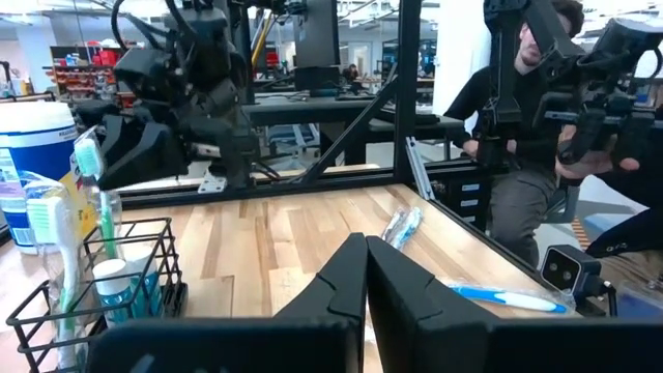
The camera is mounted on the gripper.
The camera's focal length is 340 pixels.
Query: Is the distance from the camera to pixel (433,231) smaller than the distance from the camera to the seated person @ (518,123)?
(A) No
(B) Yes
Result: (B)
